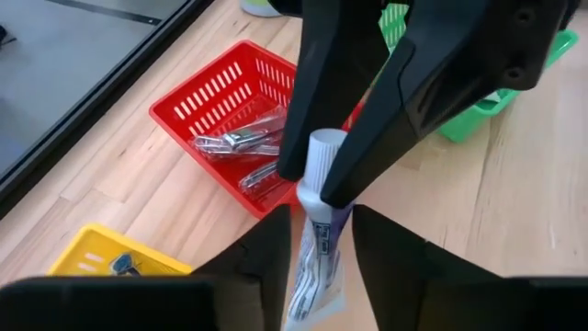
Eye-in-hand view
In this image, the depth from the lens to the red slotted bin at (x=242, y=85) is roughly thirty centimetres.
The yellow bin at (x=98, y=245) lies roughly eighteen centimetres from the fingertips.
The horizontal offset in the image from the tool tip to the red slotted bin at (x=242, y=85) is six centimetres left.
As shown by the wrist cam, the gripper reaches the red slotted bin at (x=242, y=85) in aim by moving up.
